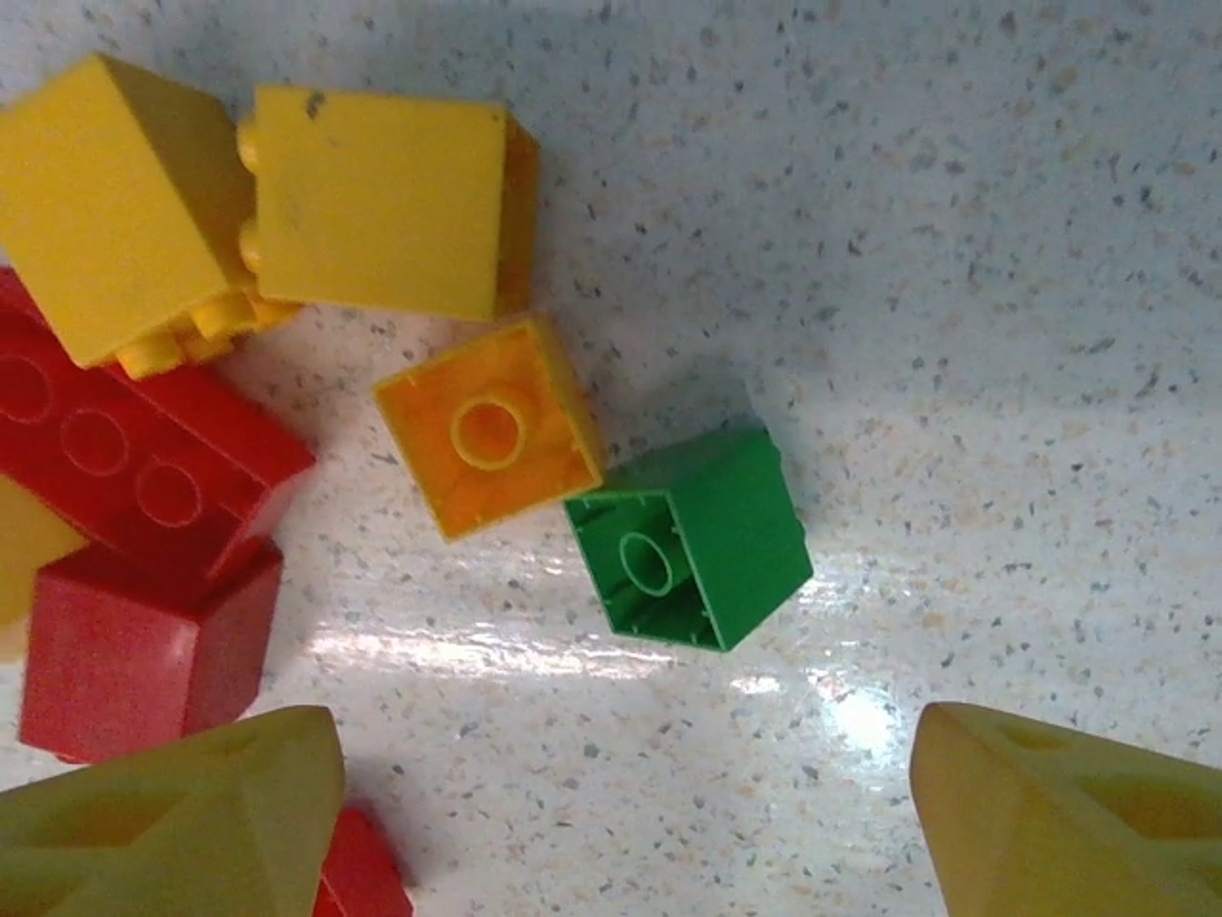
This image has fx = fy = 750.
Width across the green brick at x=694, y=539, please. Use a full sentence. The green brick at x=694, y=539 is approximately 41 mm in width.
Along the viewing direction, how far away is the orange lego at x=489, y=421? Use a full sentence. The orange lego at x=489, y=421 lies at roughly 136 mm from the camera.
quick check: the yellow brick at x=396, y=201 or the red lego at x=134, y=669 closer to cam? Use a full sentence. In the comparison between the yellow brick at x=396, y=201 and the red lego at x=134, y=669, the closer to the camera is the yellow brick.
